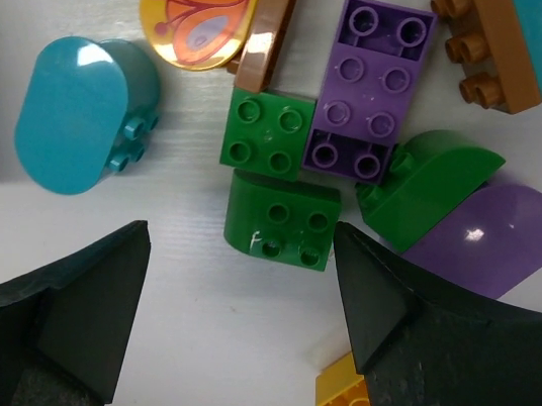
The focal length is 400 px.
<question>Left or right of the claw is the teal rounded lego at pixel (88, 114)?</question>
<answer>Left.</answer>
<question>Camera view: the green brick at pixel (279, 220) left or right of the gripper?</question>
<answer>Right.</answer>
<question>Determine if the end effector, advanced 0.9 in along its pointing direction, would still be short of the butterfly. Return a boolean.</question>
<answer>True</answer>
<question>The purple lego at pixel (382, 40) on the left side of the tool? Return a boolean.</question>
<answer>False</answer>
